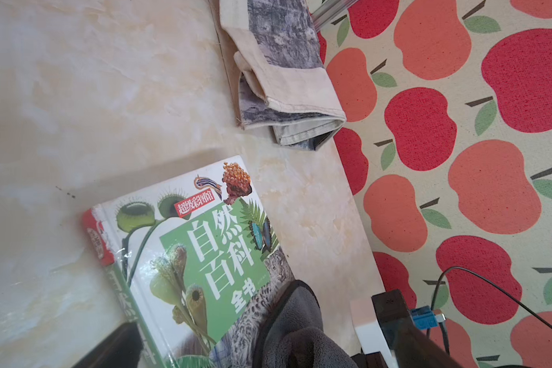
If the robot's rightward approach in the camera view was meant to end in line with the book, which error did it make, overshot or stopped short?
overshot
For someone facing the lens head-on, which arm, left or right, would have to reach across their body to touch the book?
left
